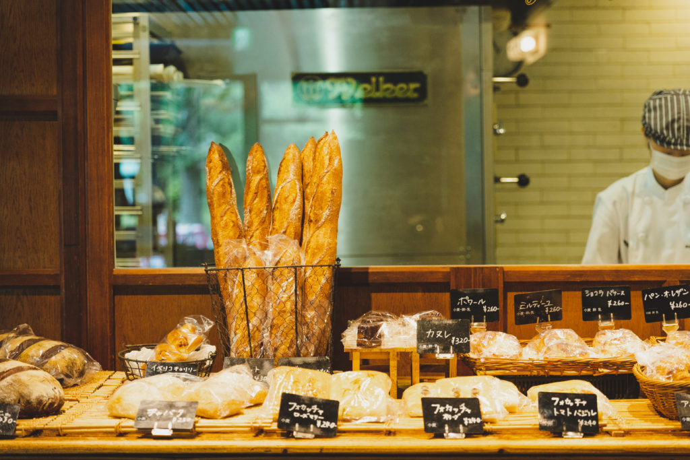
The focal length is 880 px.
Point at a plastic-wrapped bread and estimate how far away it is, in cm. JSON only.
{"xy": [321, 241], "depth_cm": 206.0}
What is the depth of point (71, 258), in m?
2.285
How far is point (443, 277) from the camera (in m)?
2.277
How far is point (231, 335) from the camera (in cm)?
206.0
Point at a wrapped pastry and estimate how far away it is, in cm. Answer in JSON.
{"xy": [575, 389], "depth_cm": 182.9}
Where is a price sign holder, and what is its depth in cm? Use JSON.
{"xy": [166, 417], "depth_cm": 176.3}
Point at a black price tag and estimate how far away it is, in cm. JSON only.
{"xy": [452, 415], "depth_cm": 175.4}
